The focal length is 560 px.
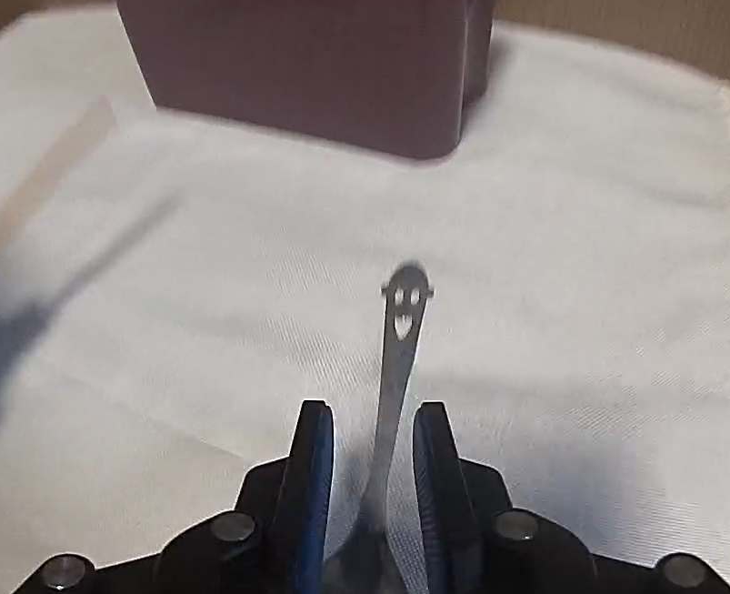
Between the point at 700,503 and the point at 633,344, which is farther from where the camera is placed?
the point at 633,344

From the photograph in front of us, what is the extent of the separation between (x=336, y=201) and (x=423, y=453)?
0.147m

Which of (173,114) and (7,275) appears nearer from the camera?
(7,275)

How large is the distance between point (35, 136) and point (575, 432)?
1.084 feet

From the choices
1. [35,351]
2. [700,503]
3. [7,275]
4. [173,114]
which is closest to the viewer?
[700,503]

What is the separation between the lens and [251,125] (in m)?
0.270

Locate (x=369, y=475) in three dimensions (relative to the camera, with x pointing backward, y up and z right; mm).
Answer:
(-162, -53, 1)

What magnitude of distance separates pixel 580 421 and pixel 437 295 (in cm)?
6.8

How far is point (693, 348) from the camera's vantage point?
6.73 inches

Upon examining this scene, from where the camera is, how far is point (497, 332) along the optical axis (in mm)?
187

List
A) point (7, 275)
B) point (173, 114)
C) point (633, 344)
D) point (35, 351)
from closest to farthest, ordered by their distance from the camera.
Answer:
point (633, 344), point (35, 351), point (7, 275), point (173, 114)

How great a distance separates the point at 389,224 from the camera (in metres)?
0.223

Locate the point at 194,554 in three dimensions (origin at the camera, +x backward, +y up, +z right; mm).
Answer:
(-72, -37, -25)

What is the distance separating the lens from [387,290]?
20.2 centimetres

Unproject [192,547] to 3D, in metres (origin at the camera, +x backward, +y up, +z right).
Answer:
(-0.074, -0.037, -0.025)

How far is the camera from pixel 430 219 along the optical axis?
8.76 inches

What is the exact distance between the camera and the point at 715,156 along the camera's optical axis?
231mm

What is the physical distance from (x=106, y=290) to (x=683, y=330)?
0.223m

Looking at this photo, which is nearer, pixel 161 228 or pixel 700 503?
pixel 700 503

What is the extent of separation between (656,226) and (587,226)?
31mm

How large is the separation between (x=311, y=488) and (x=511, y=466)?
0.287 ft

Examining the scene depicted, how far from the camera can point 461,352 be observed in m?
0.184

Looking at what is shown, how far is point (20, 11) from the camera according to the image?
44.3 centimetres
